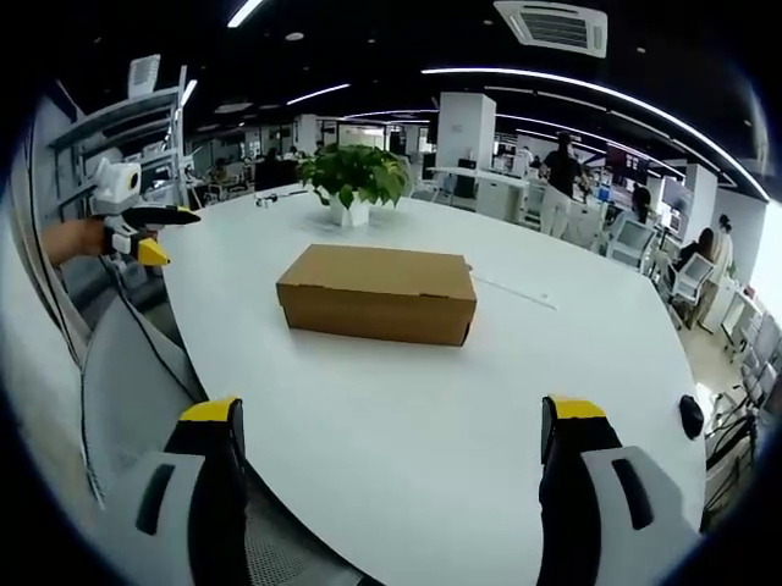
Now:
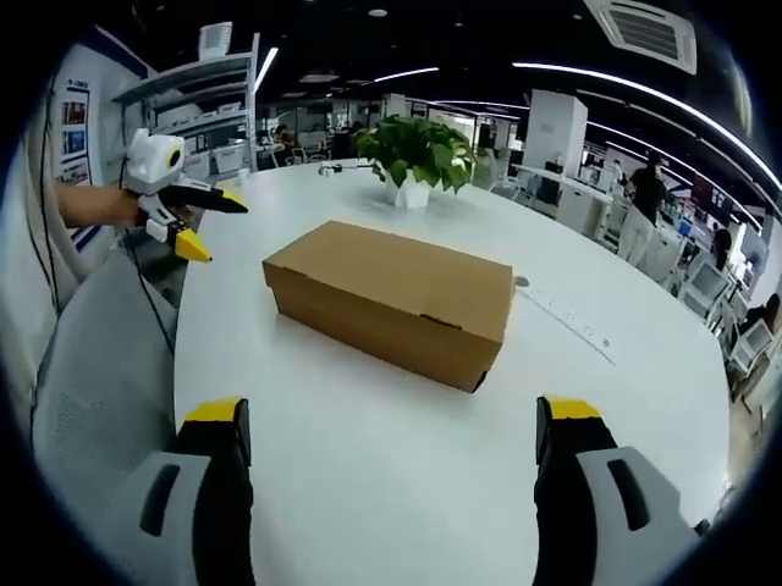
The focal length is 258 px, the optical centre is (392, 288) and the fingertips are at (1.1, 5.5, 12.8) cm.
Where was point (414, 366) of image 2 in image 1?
[411, 338]
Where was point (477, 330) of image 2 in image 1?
[460, 296]
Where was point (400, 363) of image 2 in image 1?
[399, 338]
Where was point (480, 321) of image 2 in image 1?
[458, 291]
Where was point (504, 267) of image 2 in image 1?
[457, 257]
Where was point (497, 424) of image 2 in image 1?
[485, 362]
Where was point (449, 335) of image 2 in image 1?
[439, 305]
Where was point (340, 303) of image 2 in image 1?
[349, 303]
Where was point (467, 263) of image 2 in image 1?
[429, 257]
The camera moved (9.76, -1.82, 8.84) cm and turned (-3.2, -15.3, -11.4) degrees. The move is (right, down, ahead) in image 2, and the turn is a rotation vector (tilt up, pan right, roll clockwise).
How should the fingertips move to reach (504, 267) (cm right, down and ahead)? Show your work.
In image 1: (457, 257)
Lens distortion: too large to triangulate
Depth by eye ≈ 31.7 cm
Right of the camera ≈ 14.7 cm
Down from the camera ≈ -2.7 cm
Offset = (right, down, depth) - fingertips = (14.7, -2.7, 31.7) - (1.1, 5.5, 12.8) = (13.6, -8.2, 18.9) cm
Between the fingers? no
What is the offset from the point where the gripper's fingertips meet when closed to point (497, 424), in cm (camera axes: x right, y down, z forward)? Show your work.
In image 1: (485, 362)
Lens distortion: too large to triangulate
Depth by eye ≈ 23.3 cm
Right of the camera ≈ 11.3 cm
Down from the camera ≈ 14.6 cm
Offset = (right, down, depth) - fingertips = (11.3, 14.6, 23.3) - (1.1, 5.5, 12.8) = (10.2, 9.1, 10.5) cm
Between the fingers? no
